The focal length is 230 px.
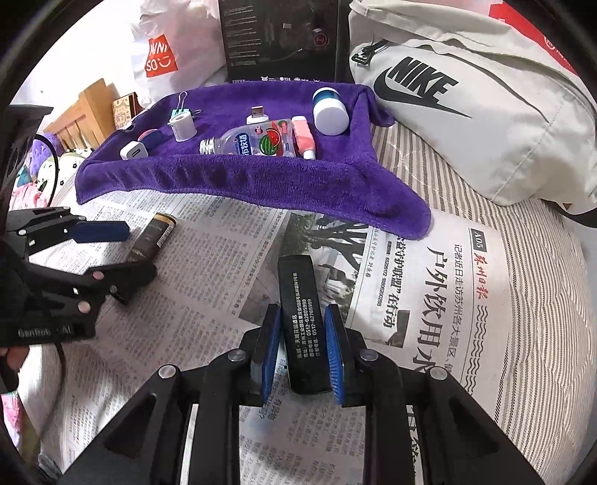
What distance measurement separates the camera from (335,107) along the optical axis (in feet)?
0.631

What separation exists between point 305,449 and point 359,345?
0.203ft

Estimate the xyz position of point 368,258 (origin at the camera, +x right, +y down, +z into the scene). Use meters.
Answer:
(0.042, 0.003, 0.145)

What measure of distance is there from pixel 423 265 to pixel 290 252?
0.294 ft

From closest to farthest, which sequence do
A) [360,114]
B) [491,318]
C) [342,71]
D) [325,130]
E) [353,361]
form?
[353,361] → [491,318] → [360,114] → [325,130] → [342,71]

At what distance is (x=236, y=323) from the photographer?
0.407ft

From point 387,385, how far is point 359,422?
53 millimetres

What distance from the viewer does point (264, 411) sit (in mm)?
95

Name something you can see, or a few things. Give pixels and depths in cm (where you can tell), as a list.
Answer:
- dark box (155,239): 14.5 cm
- black rectangular case (300,317): 11.6 cm
- black product box (280,37)
- grey Nike bag (466,112): 14.6 cm
- towel (261,179): 15.2 cm

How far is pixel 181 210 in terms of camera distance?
173 millimetres

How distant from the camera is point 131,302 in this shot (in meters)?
0.128

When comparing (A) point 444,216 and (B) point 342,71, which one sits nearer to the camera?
(A) point 444,216

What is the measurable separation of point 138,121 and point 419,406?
0.426 metres

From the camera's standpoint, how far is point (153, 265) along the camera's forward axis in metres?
0.137

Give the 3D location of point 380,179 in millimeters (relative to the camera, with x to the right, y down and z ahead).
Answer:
(48, -47, 133)

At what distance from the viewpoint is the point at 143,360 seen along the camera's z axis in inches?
4.13

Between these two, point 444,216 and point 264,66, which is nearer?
point 444,216

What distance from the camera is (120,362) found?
10.1 cm
